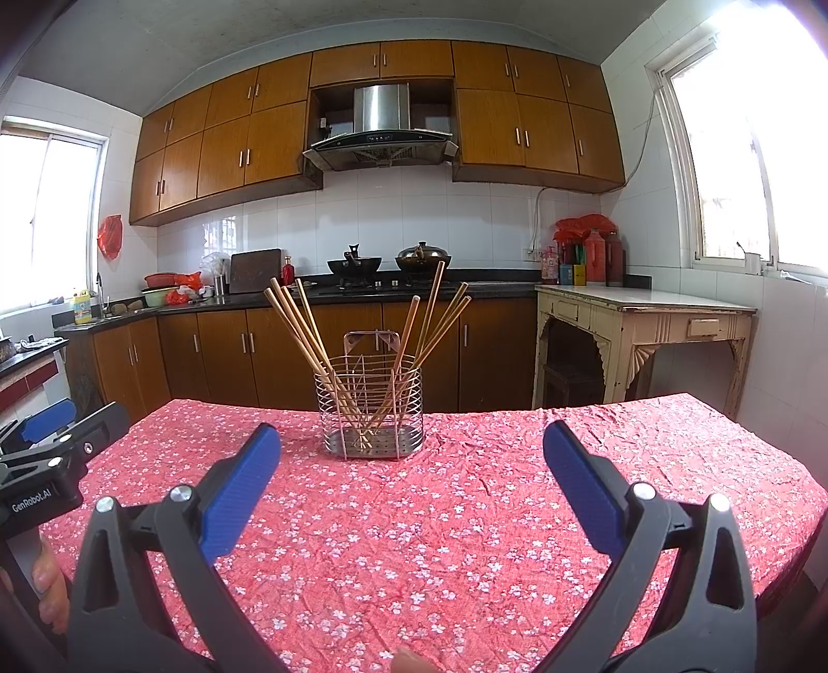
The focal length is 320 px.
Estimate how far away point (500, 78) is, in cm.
137.6
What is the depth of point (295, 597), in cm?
18.6
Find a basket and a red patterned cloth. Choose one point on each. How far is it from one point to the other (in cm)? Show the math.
Basket: at (375, 430), depth ≈ 45.5 cm
Red patterned cloth: at (455, 552), depth ≈ 24.6 cm
Difference across the image ≈ 11.4 cm
Depth difference = 45.5 - 24.6 = 20.9 cm
Straight-line distance = √(difference across the image² + depth difference²) = √(11.4² + 20.9²) = 23.8 cm
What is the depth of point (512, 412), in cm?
53.6
